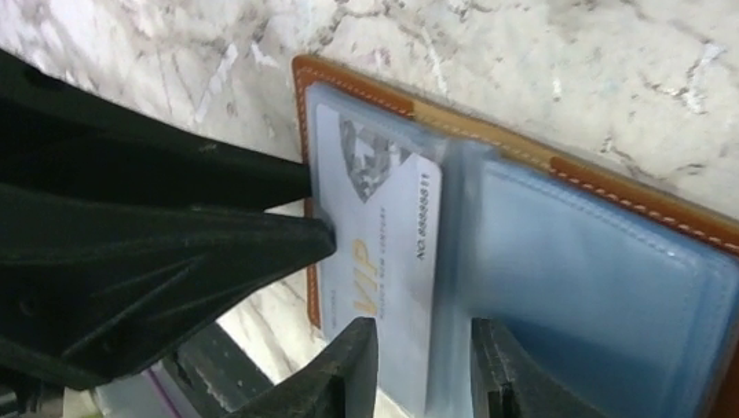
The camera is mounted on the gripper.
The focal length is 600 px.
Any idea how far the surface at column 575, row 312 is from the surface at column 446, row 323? Between the surface at column 575, row 312 and the surface at column 446, row 323, the distance is 4.5 centimeters.
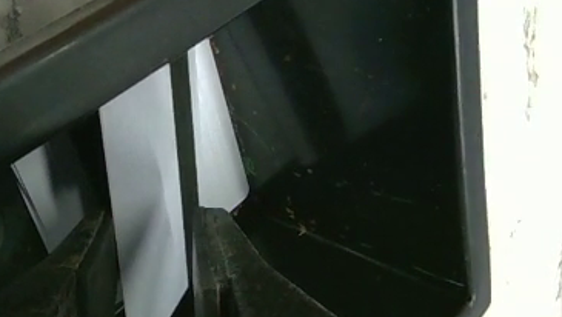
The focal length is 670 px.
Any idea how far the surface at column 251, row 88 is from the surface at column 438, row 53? Between the surface at column 251, row 88 and the surface at column 438, row 53, the distance is 5.9 centimeters.
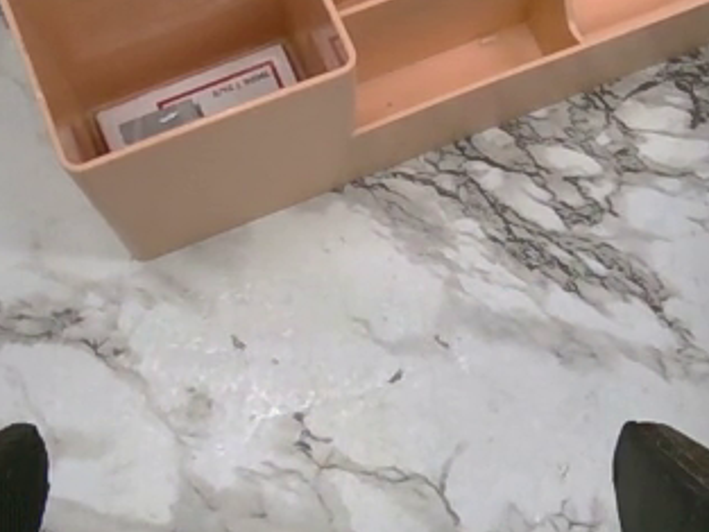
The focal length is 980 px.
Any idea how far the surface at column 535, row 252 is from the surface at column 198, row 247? Between the surface at column 535, row 252 and the surface at column 198, row 247, the distance is 11.9 centimeters.
